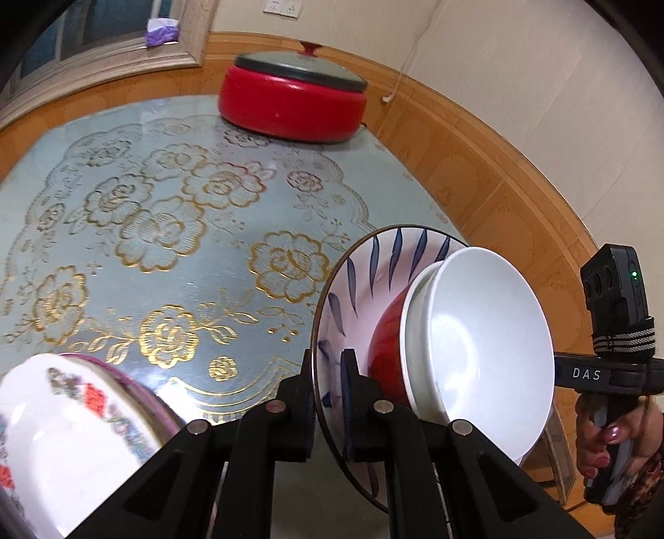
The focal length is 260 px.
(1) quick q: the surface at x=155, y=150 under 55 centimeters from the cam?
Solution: yep
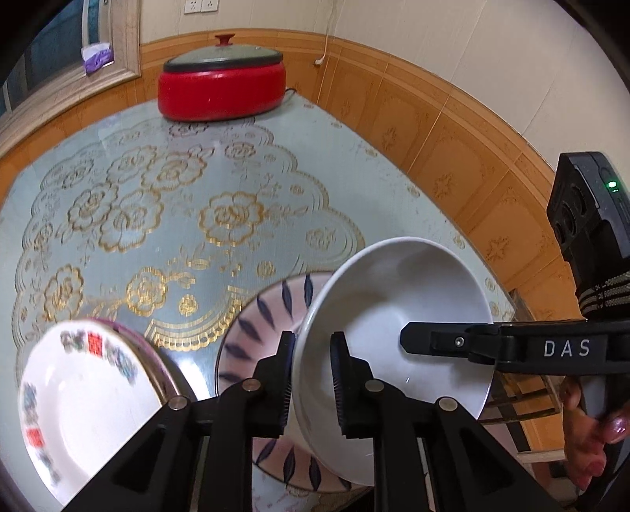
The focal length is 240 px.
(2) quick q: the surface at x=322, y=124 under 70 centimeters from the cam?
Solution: yep
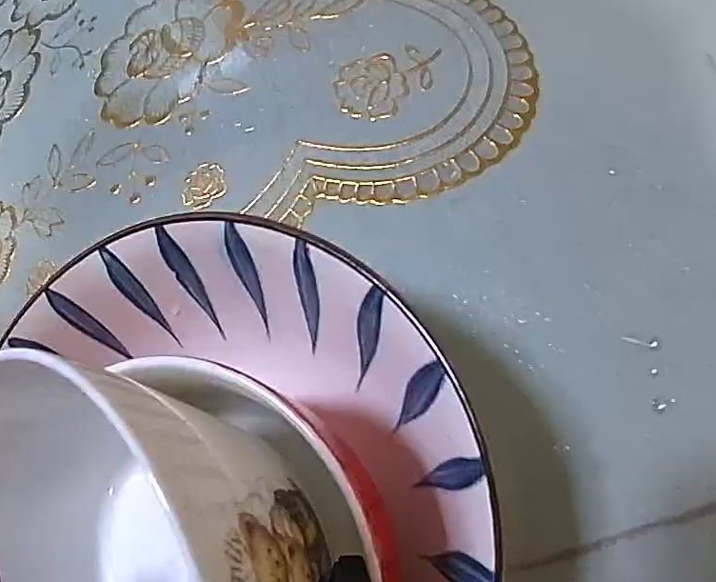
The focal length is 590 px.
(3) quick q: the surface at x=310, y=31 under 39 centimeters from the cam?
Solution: yep
